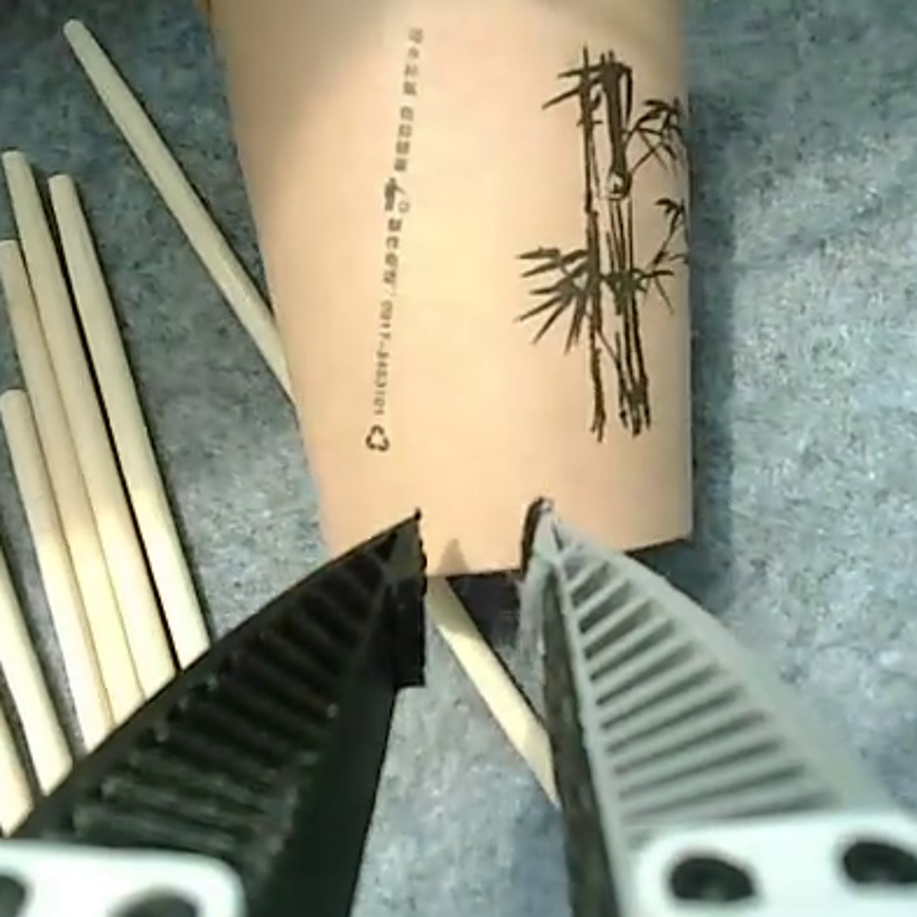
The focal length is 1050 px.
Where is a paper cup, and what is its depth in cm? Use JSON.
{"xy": [458, 227], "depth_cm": 13.7}
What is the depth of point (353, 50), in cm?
13.7
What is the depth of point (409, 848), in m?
0.177
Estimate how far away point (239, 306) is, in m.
0.191
